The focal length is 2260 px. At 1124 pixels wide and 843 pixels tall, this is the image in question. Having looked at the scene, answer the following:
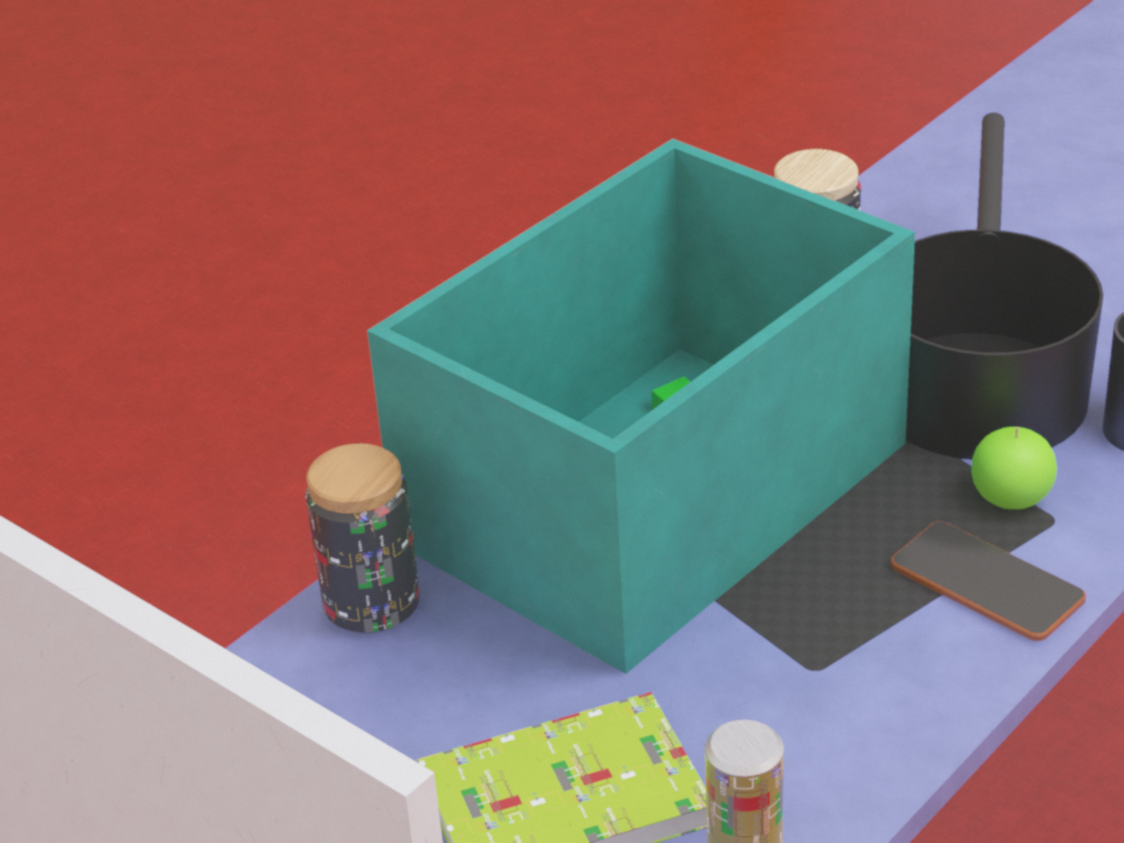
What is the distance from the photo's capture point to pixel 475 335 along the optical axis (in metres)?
1.884

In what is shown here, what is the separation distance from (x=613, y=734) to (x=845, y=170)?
0.727 meters

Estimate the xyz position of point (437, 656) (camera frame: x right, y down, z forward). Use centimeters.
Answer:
(-9.9, 18.8, 181.1)

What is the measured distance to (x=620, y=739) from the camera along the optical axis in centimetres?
169.3

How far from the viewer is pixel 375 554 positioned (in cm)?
178.3

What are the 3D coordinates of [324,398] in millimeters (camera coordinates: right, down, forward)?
(-379, -37, 3604)

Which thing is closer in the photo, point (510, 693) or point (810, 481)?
point (510, 693)

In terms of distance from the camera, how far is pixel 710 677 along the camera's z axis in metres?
1.773

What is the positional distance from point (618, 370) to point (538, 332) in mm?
139

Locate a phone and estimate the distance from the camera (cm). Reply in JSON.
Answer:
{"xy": [988, 581], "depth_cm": 183.4}

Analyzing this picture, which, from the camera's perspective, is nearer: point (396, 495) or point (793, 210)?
point (396, 495)

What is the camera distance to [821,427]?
187.3 cm

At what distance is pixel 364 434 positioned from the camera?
352.2 cm

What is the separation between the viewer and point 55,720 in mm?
1327

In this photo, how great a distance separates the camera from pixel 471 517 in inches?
71.81

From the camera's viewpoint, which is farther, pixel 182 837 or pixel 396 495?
pixel 396 495

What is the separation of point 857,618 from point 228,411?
193.8 cm

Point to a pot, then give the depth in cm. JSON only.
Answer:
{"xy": [998, 314], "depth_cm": 210.6}

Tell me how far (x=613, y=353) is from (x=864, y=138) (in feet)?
7.325
